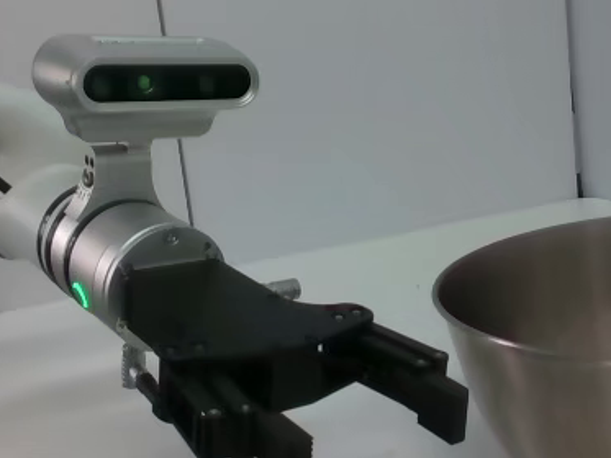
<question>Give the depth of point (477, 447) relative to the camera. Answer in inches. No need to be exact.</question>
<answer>20 in</answer>
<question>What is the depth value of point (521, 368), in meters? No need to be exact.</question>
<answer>0.40 m</answer>
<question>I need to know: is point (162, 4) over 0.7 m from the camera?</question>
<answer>yep</answer>
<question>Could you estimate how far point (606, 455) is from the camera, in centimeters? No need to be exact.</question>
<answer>39 cm</answer>
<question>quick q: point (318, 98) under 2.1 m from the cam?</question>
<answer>yep</answer>
